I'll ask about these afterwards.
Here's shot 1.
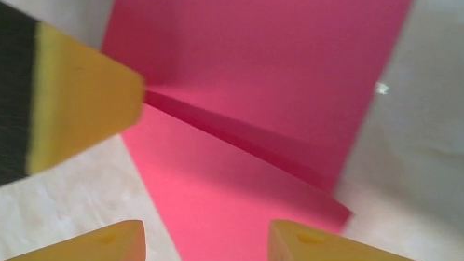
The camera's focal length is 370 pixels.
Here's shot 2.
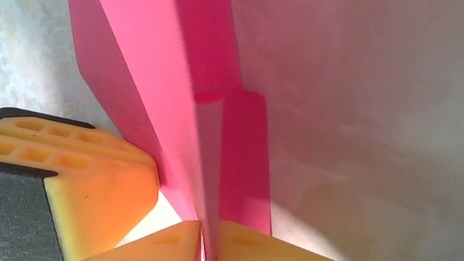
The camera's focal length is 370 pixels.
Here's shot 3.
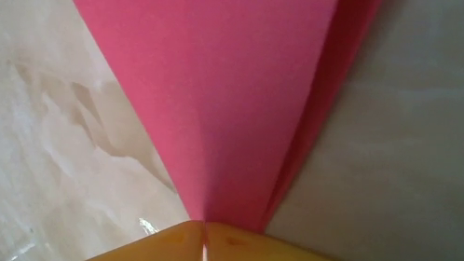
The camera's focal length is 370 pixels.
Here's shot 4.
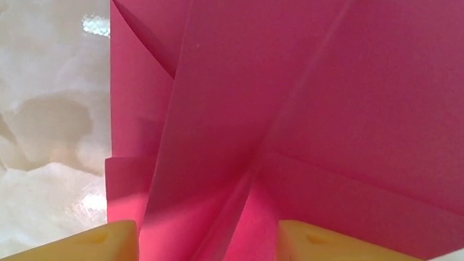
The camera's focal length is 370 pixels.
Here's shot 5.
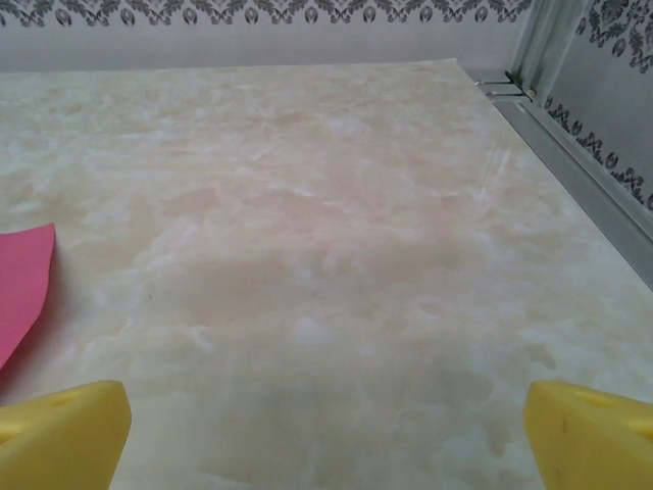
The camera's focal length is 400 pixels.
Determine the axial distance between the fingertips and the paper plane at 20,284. 98 millimeters.
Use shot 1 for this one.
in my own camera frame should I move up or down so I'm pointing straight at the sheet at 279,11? Up.
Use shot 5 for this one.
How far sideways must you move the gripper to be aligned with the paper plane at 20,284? Left 148 millimeters.
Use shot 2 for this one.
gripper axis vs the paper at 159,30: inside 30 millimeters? No.
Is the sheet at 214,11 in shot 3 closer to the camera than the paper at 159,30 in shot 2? Yes.
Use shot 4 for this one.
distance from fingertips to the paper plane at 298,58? 52 millimeters.
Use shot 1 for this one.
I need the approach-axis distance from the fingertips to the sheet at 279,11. 71 millimeters.
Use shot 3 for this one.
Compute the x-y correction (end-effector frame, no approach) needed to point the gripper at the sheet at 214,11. Right 1 millimeter, up 58 millimeters.
